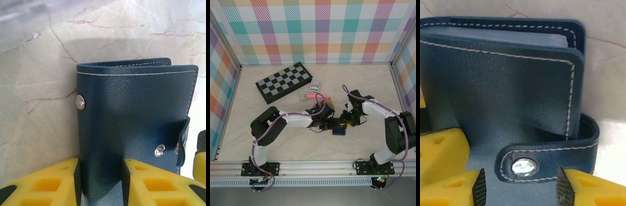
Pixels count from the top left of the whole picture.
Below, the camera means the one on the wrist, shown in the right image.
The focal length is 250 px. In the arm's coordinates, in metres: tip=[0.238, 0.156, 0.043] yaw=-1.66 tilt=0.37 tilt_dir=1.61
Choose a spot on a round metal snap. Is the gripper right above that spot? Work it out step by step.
Round metal snap: pixel (524, 167)
Spot straight below the gripper: (525, 171)
Offset right in the picture ≈ 0.000 m
Offset up in the picture ≈ 0.001 m
Picture right, in the arm's axes = (cos(yaw), sin(yaw)) = (cos(-1.66), sin(-1.66)) = (-0.089, -0.996)
Picture up, in the arm's axes = (-sin(yaw), cos(yaw)) = (0.996, -0.089)
Move = offset right × picture right + offset up × picture up = 0.000 × (-0.089, -0.996) + 0.001 × (0.996, -0.089) = (0.001, 0.000) m
New position = tip + move = (0.238, 0.156) + (0.001, 0.000) = (0.239, 0.156) m
Distance to move = √(0.001² + 0.000²) = 0.001 m
Lined up (within 0.02 m)? 0.001 < 0.02, so yes
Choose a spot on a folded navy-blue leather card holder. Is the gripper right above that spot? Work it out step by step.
Folded navy-blue leather card holder: pixel (501, 101)
Spot straight below the gripper: (525, 171)
Offset right in the picture ≈ -0.013 m
Offset up in the picture ≈ 0.024 m
Picture right, in the arm's axes = (cos(yaw), sin(yaw)) = (cos(-1.66), sin(-1.66)) = (-0.089, -0.996)
Picture up, in the arm's axes = (-sin(yaw), cos(yaw)) = (0.996, -0.089)
Move = offset right × picture right + offset up × picture up = -0.013 × (-0.089, -0.996) + 0.024 × (0.996, -0.089) = (0.025, 0.011) m
New position = tip + move = (0.238, 0.156) + (0.025, 0.011) = (0.263, 0.167) m
Distance to move = √(0.025² + 0.011²) = 0.027 m
Lined up (within 0.02 m)? 0.027 ≥ 0.02, so no
